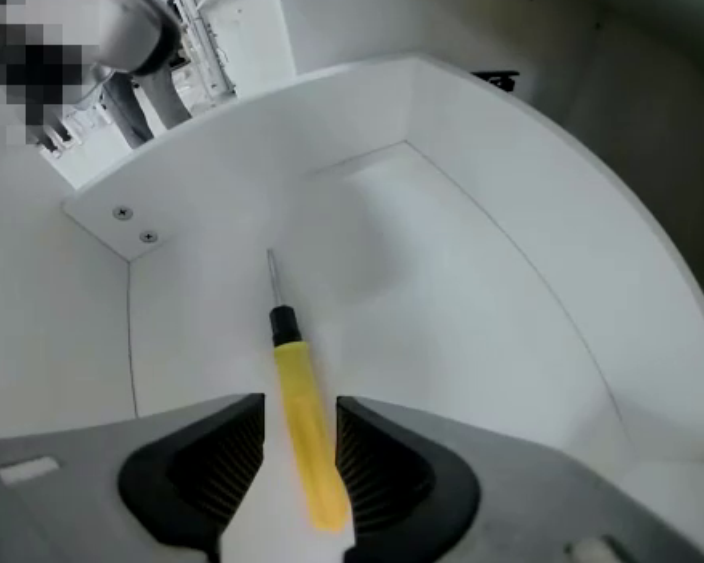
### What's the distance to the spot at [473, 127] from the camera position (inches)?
6

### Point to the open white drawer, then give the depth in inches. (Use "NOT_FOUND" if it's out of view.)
[483, 307], 6 in

